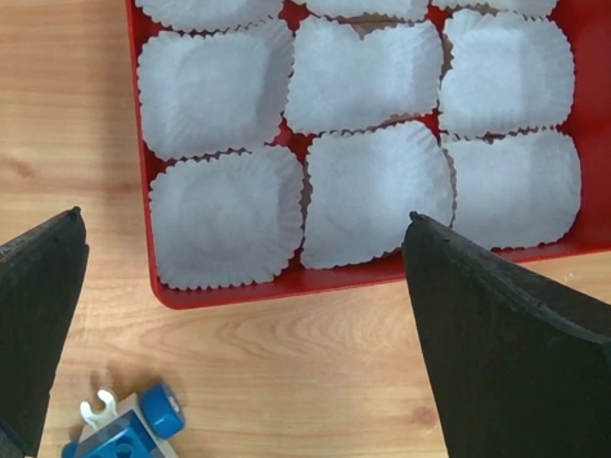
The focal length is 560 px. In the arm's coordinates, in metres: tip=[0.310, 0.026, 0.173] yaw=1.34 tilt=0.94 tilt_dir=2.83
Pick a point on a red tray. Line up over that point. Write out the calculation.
Red tray: at (602, 36)
Spot straight below the gripper: (213, 202)
Error right in the picture: about 0.206 m
Error up in the picture: about 0.091 m
Picture right, in the arm's axes = (cos(yaw), sin(yaw)) = (cos(1.34), sin(1.34)) = (0.229, 0.973)
Picture up, in the arm's axes = (-sin(yaw), cos(yaw)) = (-0.973, 0.229)
Move = error right * picture right + error up * picture up = 0.206 * (0.229, 0.973) + 0.091 * (-0.973, 0.229) = (-0.041, 0.221) m
New position = tip + move = (0.310, 0.026) + (-0.041, 0.221) = (0.269, 0.247) m
Length of the move = sqrt((-0.041)^2 + 0.221^2) = 0.225 m
Lined up before moving (within 0.02 m)? 0.225 >= 0.02, so no
